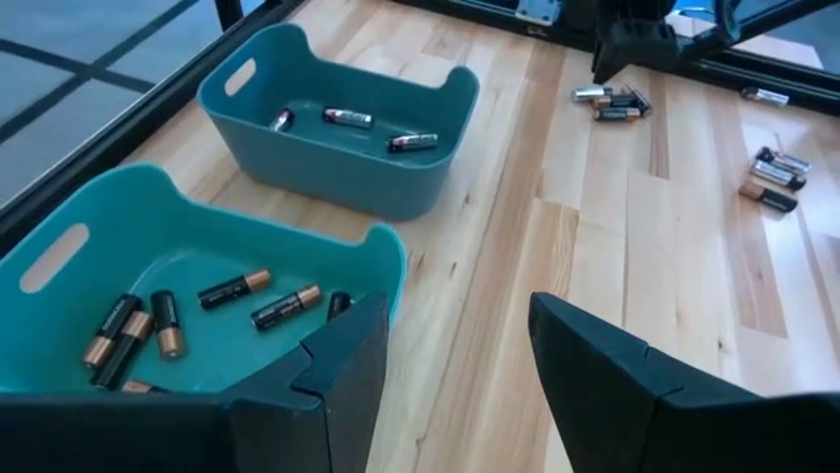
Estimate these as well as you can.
[request] Need to know: does aligning with the teal bin at (322, 159) require a leftward move of the jaws? True or false?
[reply] true
[request] What vertical jog, in the gripper's own frame, puts the fingertips in line with the teal bin at (322, 159), in inches?
[reply] up: 0.2
